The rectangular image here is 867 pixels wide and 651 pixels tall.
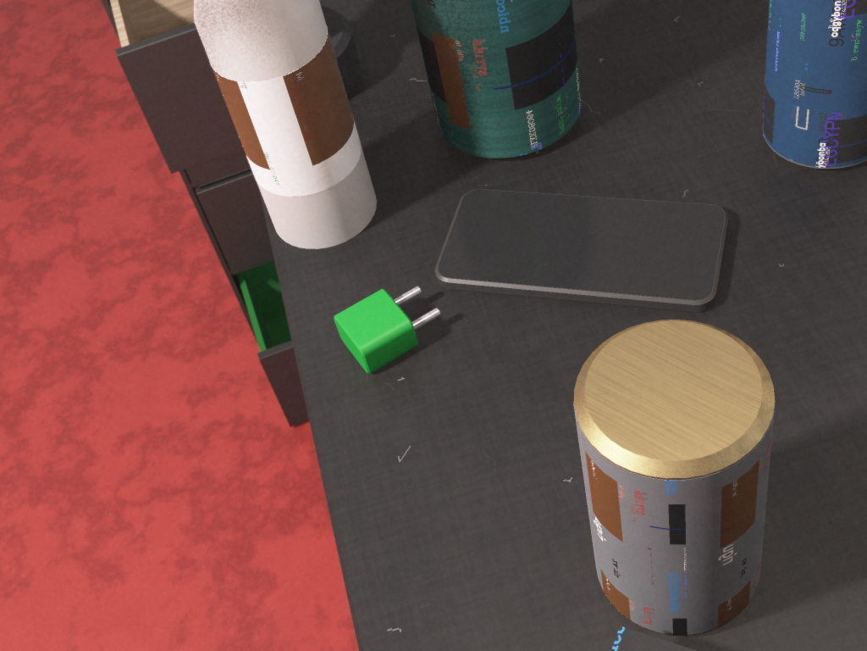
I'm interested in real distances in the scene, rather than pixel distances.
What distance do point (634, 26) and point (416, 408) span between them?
30.7 cm

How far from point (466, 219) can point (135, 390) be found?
1160 millimetres

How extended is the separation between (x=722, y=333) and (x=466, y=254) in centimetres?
22.4

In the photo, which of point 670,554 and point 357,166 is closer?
point 670,554

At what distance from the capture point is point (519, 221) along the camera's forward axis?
0.61 meters

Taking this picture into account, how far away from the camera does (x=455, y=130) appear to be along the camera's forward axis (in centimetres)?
64.4

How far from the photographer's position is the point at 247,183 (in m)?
1.45

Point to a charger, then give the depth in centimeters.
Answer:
(380, 328), 55.8 centimeters

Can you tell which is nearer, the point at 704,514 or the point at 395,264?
the point at 704,514

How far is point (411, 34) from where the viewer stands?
2.448 feet

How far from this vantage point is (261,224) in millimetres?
1501

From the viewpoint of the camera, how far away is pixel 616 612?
465 mm

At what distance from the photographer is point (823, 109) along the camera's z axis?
0.57 m

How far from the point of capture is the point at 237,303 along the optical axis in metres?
1.75

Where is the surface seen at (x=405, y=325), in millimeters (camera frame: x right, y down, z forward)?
(-13, 0, 558)

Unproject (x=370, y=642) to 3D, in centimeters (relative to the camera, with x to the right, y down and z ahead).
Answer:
(-2.6, 13.1, 47.5)

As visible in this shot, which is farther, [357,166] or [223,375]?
[223,375]

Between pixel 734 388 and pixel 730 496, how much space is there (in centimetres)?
3.5
